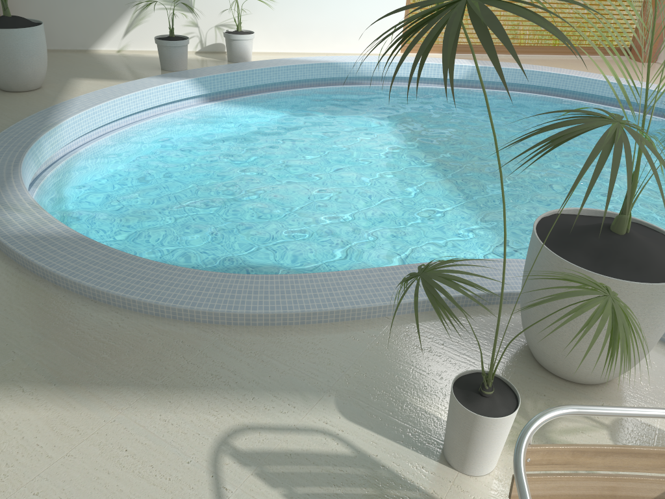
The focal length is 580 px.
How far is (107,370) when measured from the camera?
2537 mm

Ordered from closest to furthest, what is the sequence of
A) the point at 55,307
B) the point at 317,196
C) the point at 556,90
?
the point at 55,307, the point at 317,196, the point at 556,90

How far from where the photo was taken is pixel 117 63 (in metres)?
7.25

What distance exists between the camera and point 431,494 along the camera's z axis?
6.84ft

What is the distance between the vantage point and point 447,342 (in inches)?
112

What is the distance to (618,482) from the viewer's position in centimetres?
149

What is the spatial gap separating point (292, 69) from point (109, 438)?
609cm

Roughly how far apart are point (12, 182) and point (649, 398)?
13.1 feet

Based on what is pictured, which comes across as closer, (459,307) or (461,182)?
(459,307)

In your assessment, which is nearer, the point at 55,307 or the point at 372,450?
the point at 372,450

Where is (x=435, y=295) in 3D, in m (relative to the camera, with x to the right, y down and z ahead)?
(0.34, 0.15, 1.90)

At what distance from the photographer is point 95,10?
24.7ft

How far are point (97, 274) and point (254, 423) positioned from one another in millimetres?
1301

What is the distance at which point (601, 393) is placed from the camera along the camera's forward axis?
2592 mm

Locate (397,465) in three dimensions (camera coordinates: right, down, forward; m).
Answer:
(0.25, 0.82, 2.19)

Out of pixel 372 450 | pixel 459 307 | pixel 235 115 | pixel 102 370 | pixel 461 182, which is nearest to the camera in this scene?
pixel 459 307

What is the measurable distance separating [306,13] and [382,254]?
17.5 feet

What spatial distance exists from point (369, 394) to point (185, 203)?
8.69 ft

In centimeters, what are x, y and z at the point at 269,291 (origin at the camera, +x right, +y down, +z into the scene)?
(-33, 22, 299)

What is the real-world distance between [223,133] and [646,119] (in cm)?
539

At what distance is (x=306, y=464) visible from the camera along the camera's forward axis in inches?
85.2

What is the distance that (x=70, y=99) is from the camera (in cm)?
562

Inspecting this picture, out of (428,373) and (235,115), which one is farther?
(235,115)
